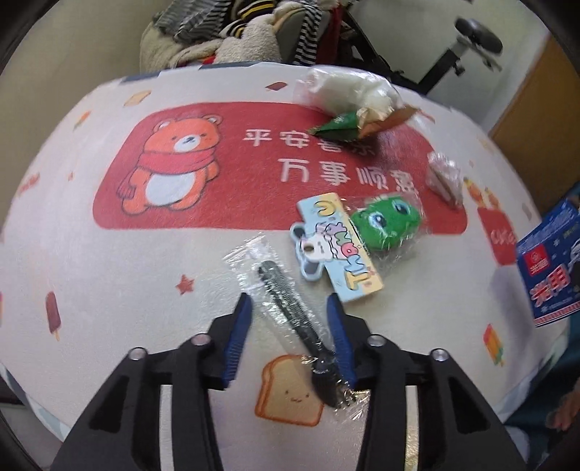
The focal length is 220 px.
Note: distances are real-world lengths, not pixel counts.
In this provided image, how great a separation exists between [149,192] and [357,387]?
0.19 m

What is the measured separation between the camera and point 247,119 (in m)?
0.21

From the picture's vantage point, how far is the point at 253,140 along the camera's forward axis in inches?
7.67

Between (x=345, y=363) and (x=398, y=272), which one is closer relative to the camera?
(x=345, y=363)

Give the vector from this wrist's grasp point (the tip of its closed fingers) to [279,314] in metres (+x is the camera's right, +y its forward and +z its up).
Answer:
(-0.005, -0.003, -0.009)

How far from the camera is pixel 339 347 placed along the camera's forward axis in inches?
3.33

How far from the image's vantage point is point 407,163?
206 millimetres

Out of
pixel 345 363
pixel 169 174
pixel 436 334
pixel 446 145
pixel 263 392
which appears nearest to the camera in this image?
pixel 345 363

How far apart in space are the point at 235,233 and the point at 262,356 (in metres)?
0.08

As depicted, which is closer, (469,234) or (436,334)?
(436,334)

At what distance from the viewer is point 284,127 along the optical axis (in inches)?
8.24

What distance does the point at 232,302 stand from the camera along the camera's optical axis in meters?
0.13

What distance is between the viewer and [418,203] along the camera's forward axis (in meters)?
0.18

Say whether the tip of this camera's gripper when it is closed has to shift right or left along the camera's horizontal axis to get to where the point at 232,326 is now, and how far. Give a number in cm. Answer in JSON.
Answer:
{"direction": "left", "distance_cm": 2.3}

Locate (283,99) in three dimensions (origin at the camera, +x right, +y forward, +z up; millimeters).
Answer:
(-6, 240, 178)

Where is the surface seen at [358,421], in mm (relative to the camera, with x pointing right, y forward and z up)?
(43, 99, -111)

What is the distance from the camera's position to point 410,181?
0.19 meters

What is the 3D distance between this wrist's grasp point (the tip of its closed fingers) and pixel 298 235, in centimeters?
4.4

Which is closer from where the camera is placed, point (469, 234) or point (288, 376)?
point (288, 376)

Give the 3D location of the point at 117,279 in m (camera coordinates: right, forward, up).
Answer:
(-0.121, 0.123, -0.027)

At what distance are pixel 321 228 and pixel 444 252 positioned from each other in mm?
116

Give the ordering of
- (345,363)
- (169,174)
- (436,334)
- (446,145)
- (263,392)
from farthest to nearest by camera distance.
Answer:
(446,145) > (169,174) > (436,334) > (263,392) > (345,363)

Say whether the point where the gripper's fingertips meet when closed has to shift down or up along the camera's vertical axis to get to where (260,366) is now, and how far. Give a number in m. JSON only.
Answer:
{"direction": "down", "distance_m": 0.037}

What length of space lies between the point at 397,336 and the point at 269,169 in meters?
0.16

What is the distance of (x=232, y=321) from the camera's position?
9.0 centimetres

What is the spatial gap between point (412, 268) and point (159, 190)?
0.21 m

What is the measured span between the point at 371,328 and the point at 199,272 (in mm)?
115
